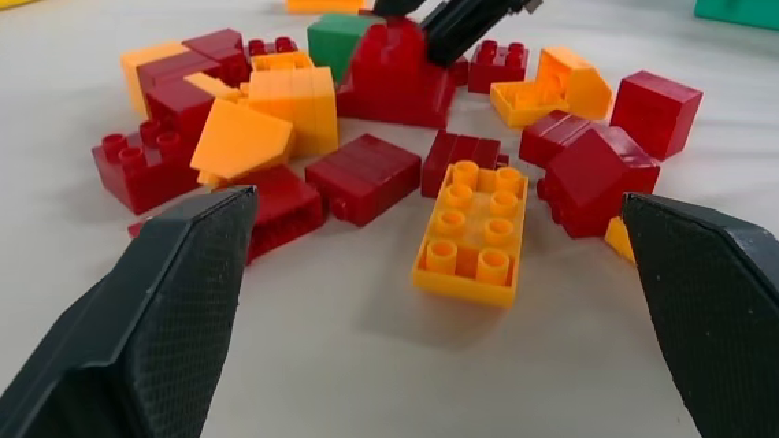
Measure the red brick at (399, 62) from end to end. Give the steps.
Actual size ≈ 5.6 cm
Endpoints: (392, 122), (405, 19)
Size in pixels = √((405 - 392)² + (122 - 19)²) = 104 px
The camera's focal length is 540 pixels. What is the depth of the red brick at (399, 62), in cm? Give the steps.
Distance = focal length · actual size / size in pixels = 540 · 5.6 / 104 = 29.1 cm
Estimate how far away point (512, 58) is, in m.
0.31
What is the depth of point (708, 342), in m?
0.07
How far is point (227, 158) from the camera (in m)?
0.21
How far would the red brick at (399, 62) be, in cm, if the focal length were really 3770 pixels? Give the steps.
Distance = focal length · actual size / size in pixels = 3770 · 5.6 / 104 = 203.0 cm
